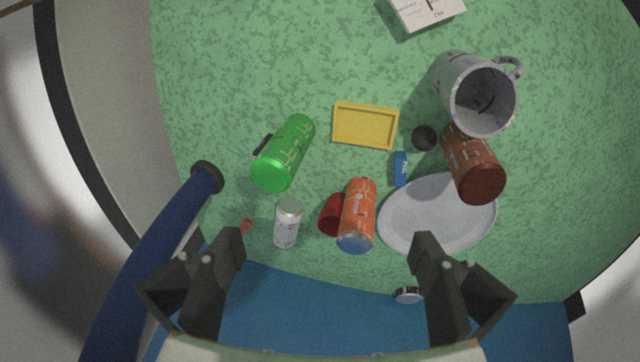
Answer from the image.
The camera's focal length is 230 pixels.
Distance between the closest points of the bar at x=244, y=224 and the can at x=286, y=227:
2.6 in
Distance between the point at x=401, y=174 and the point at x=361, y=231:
4.6 in
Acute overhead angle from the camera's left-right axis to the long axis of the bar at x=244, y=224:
53 deg
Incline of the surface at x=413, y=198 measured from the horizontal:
0 deg
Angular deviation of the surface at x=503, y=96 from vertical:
0 deg
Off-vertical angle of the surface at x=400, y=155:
2 deg
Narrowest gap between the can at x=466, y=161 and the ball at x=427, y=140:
0.3 in
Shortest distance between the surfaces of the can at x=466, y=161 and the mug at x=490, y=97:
0.9 in
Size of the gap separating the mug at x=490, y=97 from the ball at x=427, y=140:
1.6 in
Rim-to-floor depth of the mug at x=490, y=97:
3.9 in
